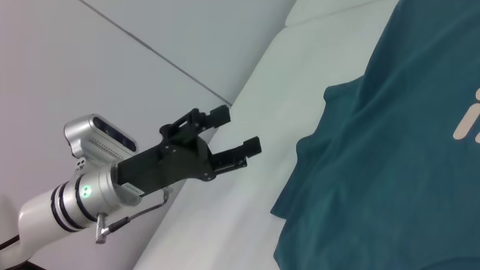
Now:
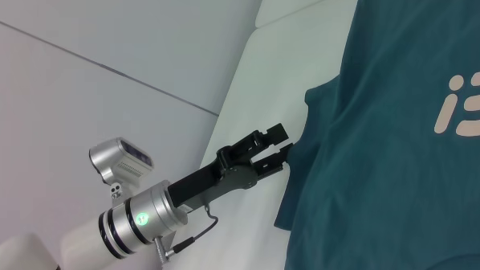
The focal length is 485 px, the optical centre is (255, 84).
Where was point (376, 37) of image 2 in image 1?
[408, 43]
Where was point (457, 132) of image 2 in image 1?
[477, 139]
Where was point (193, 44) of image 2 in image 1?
[220, 30]
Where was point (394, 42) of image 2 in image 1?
[426, 49]
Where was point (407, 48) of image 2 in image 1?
[438, 56]
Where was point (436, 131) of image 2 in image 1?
[454, 137]
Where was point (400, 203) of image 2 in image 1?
[405, 203]
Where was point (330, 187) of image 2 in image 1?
[334, 181]
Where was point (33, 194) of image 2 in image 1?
[37, 144]
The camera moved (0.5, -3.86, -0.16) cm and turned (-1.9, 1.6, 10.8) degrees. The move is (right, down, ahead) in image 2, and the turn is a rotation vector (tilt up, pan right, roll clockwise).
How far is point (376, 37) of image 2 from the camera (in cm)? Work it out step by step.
In image 1: (408, 43)
Lens distortion: small
With the camera's turn undone = (408, 43) rotated by (1.9, -1.6, -10.8) degrees = (382, 1)
Shift in y = 1 - 37 = -36 px
Pixels from centre = 1 - 84 = -83 px
Depth = (focal length * move down - pixels from centre * move ahead) / shift = (485 * (-3.86) - (-83) * (-0.16)) / (-36) = (-1872.1 - 13.28) / (-36) = -1885.38 / (-36) = 52.4 cm
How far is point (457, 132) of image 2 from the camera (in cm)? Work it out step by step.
In image 1: (477, 139)
Lens distortion: small
With the camera's turn undone = (477, 139) rotated by (1.9, -1.6, -10.8) degrees = (465, 82)
Shift in y = 82 - 132 = -50 px
Pixels from centre = 82 - 84 = -2 px
Depth = (focal length * move down - pixels from centre * move ahead) / shift = (485 * (-3.86) - (-2) * (-0.16)) / (-50) = (-1872.1 - 0.32) / (-50) = -1872.42 / (-50) = 37.4 cm
